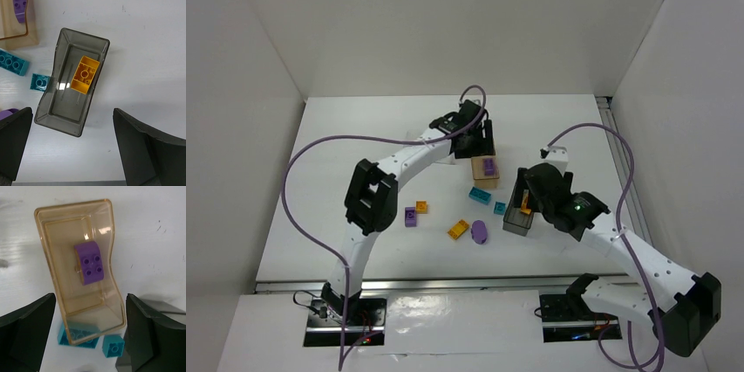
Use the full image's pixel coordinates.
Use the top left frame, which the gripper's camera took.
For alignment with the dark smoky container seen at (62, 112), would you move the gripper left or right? Hmm, left.
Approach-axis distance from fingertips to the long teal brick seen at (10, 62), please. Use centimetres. 15.5 cm.
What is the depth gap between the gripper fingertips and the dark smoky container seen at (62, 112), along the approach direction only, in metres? 0.083 m in the pointing direction.
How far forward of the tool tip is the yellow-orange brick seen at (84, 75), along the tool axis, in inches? It's 4.4 in.
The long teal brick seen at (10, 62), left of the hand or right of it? Left.
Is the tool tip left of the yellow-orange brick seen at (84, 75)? yes
